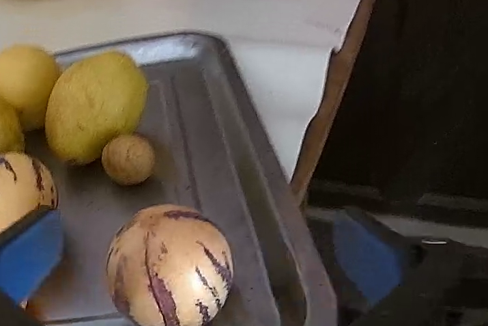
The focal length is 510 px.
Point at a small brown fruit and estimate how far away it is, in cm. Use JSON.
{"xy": [130, 154], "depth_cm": 26.2}
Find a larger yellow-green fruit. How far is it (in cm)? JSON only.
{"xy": [99, 98], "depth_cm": 27.7}
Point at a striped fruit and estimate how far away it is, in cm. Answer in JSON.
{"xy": [171, 262], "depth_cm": 16.8}
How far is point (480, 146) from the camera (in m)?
0.88
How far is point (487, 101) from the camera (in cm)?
82.8
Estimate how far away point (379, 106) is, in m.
0.92
